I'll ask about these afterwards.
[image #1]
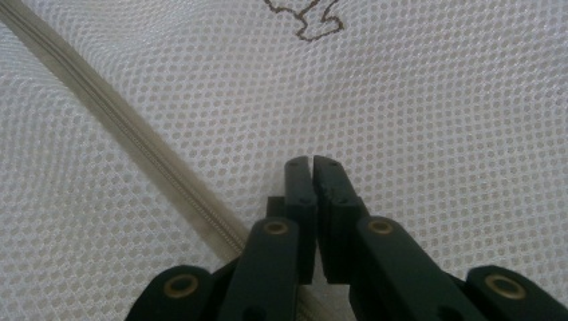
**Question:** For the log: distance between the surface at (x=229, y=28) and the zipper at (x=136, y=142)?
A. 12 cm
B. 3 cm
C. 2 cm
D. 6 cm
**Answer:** D

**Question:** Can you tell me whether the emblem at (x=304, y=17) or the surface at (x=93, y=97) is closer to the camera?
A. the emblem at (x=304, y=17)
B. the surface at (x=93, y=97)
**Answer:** B

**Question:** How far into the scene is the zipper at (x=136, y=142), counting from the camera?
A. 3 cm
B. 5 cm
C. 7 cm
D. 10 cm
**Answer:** D

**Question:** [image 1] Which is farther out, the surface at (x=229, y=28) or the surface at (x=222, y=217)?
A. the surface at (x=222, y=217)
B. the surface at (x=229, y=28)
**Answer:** B

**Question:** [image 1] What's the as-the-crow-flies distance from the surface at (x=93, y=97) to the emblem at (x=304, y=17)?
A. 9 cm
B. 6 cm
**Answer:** A

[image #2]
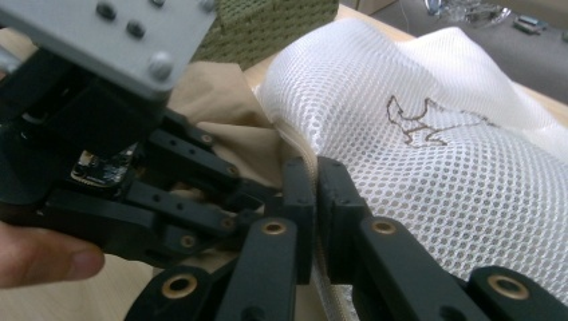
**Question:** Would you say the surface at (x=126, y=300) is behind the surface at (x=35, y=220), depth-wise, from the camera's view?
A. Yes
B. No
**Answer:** A

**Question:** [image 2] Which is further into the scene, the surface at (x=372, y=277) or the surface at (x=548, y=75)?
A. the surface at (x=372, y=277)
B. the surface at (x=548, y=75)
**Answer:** B

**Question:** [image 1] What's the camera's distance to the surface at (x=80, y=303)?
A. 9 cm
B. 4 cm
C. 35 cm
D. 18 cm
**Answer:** A

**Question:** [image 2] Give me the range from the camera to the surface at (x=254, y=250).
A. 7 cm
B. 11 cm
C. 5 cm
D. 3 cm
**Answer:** A

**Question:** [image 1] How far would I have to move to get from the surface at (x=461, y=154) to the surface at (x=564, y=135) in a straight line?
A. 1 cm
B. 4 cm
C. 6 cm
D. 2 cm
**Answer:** C

